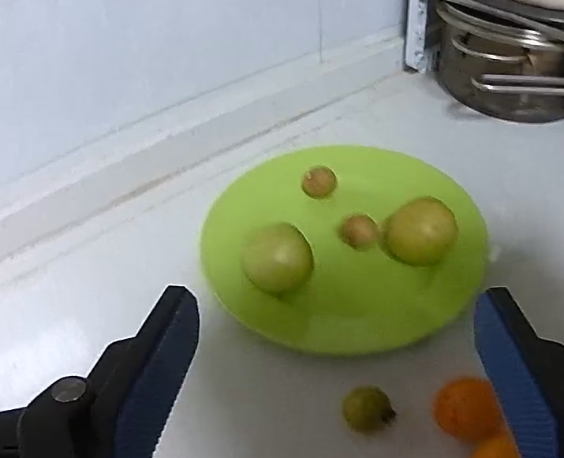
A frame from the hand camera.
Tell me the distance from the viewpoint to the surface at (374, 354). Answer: About 31.5 centimetres
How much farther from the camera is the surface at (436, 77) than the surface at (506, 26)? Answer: About 16.3 centimetres
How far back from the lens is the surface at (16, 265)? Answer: About 39.9 centimetres
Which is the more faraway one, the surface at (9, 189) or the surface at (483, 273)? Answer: The surface at (9, 189)
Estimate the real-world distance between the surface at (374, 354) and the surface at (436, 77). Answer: About 41.5 centimetres
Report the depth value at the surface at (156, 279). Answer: About 38.0 centimetres
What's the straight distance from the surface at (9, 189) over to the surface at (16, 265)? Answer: About 6.8 centimetres
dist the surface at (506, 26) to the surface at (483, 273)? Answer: About 26.8 centimetres
